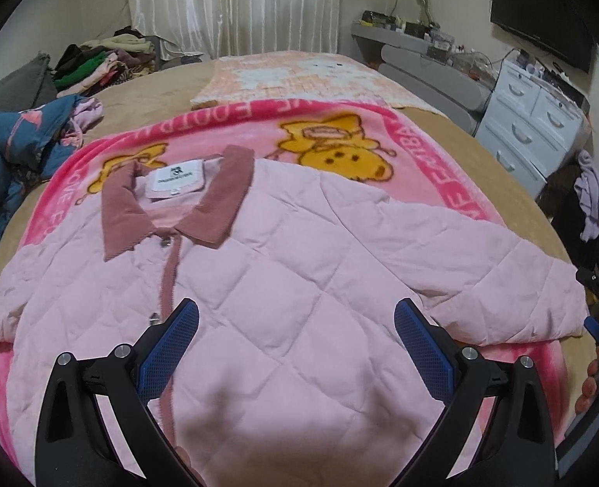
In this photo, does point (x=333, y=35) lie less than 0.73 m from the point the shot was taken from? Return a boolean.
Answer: false
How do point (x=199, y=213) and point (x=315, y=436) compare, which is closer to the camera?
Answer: point (x=315, y=436)
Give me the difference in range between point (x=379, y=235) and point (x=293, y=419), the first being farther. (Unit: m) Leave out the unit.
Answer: 0.090
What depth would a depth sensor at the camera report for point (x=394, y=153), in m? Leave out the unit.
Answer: 0.392
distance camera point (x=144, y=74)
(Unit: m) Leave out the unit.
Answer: 1.347
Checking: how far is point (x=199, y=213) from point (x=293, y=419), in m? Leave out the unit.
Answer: 0.226
